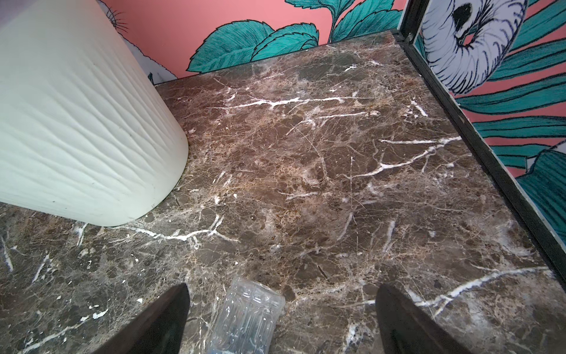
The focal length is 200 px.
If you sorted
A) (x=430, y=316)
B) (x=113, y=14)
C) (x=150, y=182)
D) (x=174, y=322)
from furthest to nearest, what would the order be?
(x=113, y=14) > (x=150, y=182) > (x=430, y=316) > (x=174, y=322)

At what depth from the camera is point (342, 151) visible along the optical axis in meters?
0.325

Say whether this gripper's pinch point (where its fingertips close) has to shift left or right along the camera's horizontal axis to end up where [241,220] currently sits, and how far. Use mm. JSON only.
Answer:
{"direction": "left", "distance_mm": 57}

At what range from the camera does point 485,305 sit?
21.2 centimetres

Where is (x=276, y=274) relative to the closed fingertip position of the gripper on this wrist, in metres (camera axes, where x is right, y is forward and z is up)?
(-0.005, 0.164, -0.060)

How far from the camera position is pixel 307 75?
1.380 ft

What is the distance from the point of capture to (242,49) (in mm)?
488

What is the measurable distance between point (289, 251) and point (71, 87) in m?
0.281

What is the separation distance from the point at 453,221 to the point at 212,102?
0.459 m

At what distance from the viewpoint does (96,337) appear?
0.845ft

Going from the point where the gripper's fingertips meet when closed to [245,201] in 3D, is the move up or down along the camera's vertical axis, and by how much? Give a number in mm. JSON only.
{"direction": "up", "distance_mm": 22}

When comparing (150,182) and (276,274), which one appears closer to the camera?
(276,274)

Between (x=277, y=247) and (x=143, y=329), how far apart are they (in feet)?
0.704

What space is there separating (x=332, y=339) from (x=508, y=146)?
38.1cm

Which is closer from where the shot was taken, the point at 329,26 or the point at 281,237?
the point at 281,237

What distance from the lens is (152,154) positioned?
0.943 feet

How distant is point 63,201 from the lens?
235mm

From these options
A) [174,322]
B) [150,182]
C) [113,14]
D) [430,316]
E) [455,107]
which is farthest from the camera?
[113,14]

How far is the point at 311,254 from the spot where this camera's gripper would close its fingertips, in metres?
0.177

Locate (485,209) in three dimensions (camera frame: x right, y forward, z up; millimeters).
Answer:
(263, 254, -31)

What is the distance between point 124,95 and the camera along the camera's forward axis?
0.237 metres

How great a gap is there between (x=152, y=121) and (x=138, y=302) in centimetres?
23.4

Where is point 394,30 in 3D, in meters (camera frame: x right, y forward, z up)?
(0.273, 0.473, 0.341)

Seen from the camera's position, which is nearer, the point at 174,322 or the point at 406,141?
the point at 174,322

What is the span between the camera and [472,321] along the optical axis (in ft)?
0.682

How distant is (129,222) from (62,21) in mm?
253

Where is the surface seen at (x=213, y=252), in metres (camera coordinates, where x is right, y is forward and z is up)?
(-0.096, 0.284, -0.093)
